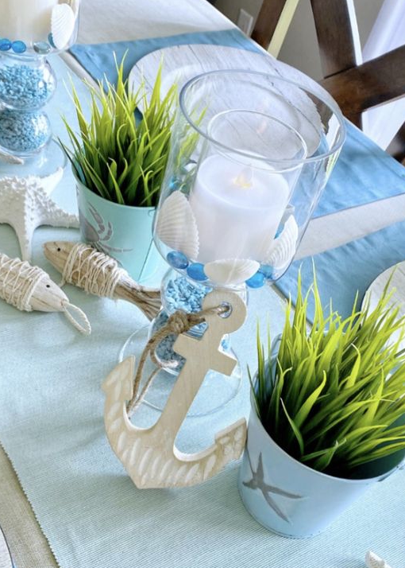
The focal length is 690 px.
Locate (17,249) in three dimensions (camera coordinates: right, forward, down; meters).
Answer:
(-0.20, 0.72, -0.04)

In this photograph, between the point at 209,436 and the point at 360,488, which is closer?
the point at 360,488

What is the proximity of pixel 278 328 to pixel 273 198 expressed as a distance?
24cm

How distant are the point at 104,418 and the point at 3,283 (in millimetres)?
190

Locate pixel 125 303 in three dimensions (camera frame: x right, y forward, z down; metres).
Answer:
(-0.08, 0.71, 0.02)

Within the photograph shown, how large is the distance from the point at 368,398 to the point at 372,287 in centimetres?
32

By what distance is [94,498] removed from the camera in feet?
1.74

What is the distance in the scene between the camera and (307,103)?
0.58m

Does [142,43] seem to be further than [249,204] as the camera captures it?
Yes

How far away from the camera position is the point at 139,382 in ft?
1.90

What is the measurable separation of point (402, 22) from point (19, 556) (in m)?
1.76

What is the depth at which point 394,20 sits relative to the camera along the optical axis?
1865mm

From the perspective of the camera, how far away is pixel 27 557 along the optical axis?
1.60ft

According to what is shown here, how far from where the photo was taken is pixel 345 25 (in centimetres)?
126

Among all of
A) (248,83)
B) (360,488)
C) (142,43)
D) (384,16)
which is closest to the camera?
(360,488)

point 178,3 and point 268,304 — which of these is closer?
point 268,304

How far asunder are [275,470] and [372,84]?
900 millimetres

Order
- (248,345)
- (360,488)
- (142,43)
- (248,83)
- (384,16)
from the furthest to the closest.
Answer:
(384,16) → (142,43) → (248,345) → (248,83) → (360,488)

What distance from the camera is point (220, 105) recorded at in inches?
23.0

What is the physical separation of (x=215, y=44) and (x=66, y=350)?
709mm

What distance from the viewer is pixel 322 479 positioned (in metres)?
0.47

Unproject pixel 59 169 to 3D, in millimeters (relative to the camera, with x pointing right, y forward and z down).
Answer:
(-173, 829, -138)

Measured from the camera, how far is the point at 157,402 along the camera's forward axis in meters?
0.63
